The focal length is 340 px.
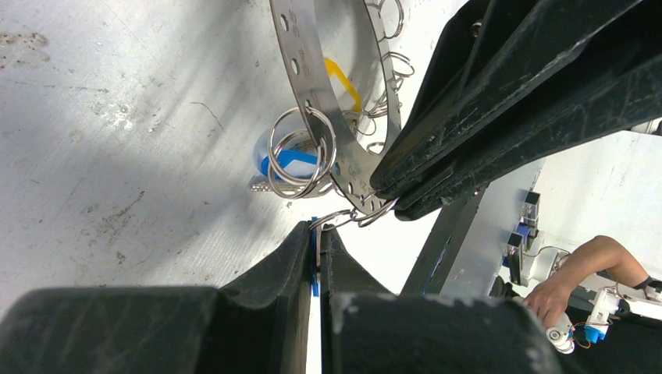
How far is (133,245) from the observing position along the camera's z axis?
5.05 inches

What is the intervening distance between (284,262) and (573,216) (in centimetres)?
258.1

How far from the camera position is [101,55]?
10.3 centimetres

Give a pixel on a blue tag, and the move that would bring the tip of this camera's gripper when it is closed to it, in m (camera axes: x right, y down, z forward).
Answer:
(290, 161), offset (-0.012, -0.030, -0.001)

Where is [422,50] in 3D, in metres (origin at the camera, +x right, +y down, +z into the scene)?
(0.069, -0.104, 0.247)

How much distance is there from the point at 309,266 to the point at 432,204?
4.7cm

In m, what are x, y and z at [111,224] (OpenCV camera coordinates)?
(-0.078, 0.012, 0.120)

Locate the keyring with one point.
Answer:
(306, 86)

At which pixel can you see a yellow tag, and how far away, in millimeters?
(342, 78), 189 millimeters

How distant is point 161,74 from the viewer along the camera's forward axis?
0.12 metres

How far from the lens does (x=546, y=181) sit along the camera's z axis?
225.6 cm

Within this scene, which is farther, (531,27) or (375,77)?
(375,77)

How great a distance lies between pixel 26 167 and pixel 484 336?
124 millimetres

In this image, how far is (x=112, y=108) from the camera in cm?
11.0

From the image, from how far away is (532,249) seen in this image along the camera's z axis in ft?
3.29

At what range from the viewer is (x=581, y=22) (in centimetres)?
7.5

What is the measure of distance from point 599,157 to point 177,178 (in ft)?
8.91

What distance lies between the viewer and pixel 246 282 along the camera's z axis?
81 millimetres

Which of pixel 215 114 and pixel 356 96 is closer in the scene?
pixel 215 114

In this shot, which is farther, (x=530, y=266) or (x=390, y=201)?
(x=530, y=266)
